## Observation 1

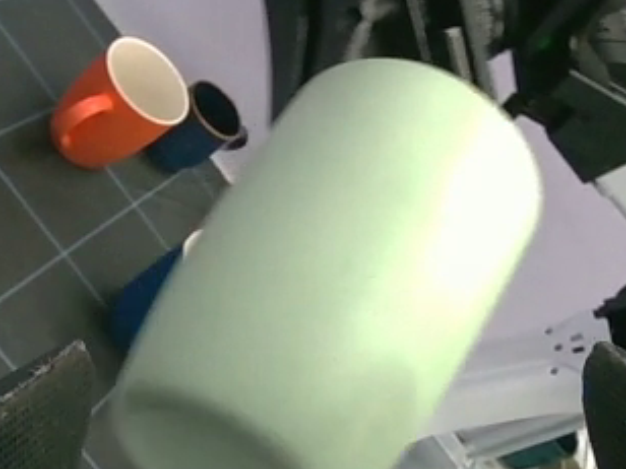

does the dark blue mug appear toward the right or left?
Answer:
Left.
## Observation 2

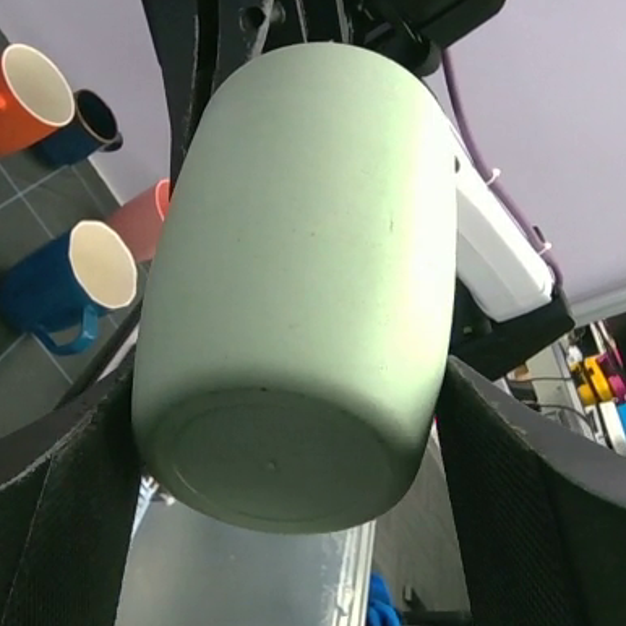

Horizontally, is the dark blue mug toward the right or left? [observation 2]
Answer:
Left.
